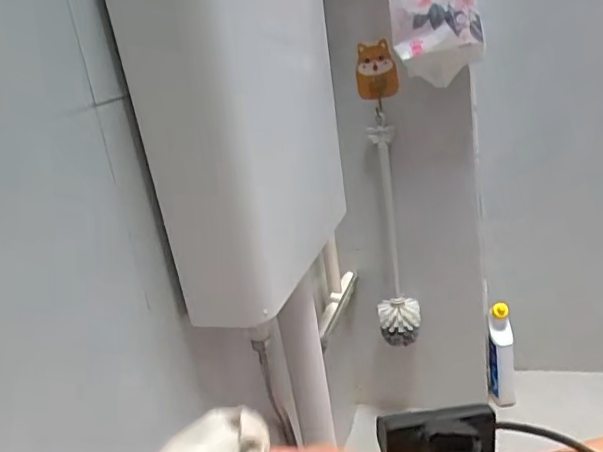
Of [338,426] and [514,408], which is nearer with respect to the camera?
[514,408]

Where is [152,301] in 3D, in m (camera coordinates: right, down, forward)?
(-0.145, 0.074, 0.580)

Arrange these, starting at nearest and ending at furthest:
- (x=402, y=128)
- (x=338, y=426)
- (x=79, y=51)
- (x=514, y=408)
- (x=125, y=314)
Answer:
(x=79, y=51)
(x=125, y=314)
(x=402, y=128)
(x=514, y=408)
(x=338, y=426)

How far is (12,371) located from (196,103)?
38.4 cm

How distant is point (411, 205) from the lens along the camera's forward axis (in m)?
1.174

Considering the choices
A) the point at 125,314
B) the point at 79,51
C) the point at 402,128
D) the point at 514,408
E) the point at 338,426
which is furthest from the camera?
the point at 338,426

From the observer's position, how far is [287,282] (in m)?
1.195

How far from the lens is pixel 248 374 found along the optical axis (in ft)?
2.644

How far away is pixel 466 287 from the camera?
131.9 centimetres

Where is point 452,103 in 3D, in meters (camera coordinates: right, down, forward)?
(0.275, -0.223, 1.050)

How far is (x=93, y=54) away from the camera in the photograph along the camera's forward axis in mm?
497

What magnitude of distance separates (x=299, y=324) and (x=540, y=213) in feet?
2.469

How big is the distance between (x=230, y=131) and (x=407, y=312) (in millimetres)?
494

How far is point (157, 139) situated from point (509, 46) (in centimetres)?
65.2

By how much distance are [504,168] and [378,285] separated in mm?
377

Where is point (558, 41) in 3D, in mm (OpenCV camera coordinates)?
(512, -368, 1139)

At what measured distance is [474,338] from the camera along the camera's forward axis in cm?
134.4

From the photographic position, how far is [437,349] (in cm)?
132.0

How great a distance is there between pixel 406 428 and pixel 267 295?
0.881 m

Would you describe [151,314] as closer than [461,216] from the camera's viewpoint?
Yes

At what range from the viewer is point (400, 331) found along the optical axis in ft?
3.577

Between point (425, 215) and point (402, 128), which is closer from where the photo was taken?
point (402, 128)

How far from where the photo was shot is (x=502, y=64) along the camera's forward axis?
1069 millimetres
